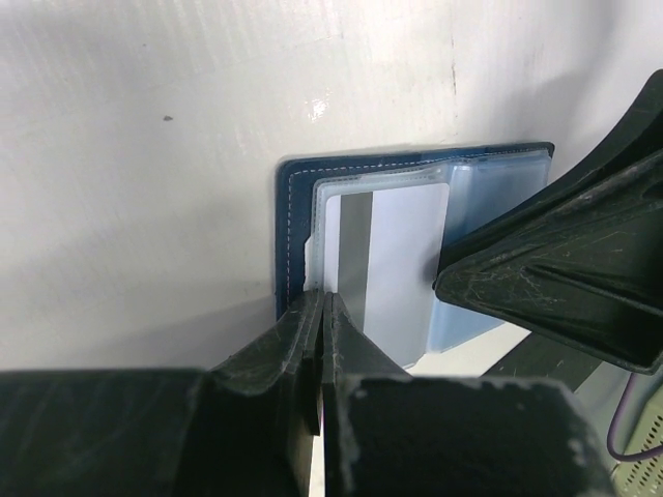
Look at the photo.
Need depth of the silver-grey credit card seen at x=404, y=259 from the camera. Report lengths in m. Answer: The silver-grey credit card seen at x=404, y=259 sits about 0.165 meters away.
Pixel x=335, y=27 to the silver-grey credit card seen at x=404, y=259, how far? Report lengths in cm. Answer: Approximately 8.8 centimeters.
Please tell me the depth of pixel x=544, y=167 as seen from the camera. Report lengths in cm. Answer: Estimated at 19.9 centimeters.
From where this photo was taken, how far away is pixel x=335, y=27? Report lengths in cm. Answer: Pixel x=335, y=27 sits about 12.0 centimeters away.
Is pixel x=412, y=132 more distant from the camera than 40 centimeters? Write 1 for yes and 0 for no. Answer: 0
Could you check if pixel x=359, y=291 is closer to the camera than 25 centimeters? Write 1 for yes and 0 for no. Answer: 1
